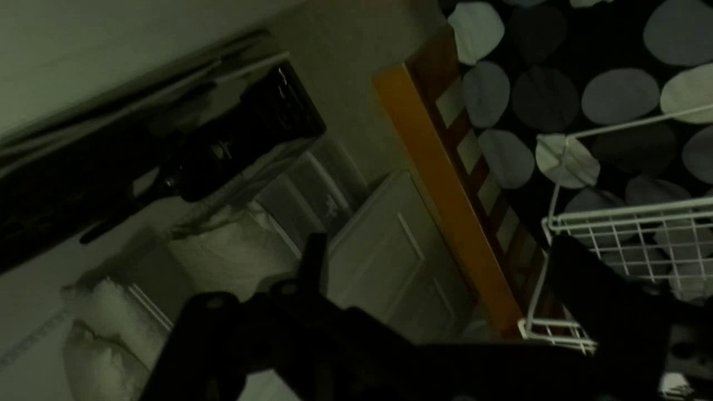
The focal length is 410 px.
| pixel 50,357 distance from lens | 1.40 m |
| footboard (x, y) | 434,166 |
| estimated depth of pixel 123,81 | 1.09 m |
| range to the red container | not visible |
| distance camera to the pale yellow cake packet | no pale yellow cake packet visible |
